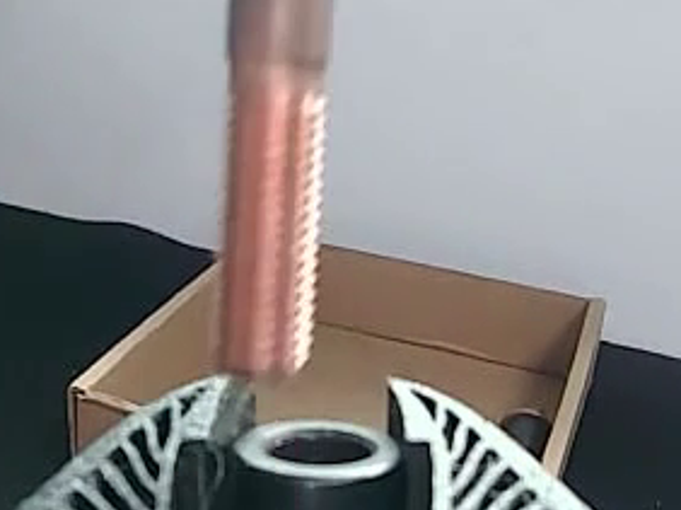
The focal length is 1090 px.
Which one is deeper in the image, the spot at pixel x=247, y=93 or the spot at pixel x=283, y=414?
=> The spot at pixel x=283, y=414
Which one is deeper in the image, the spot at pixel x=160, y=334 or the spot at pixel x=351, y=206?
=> The spot at pixel x=351, y=206
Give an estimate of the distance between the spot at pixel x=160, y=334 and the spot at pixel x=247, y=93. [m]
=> Approx. 0.334 m
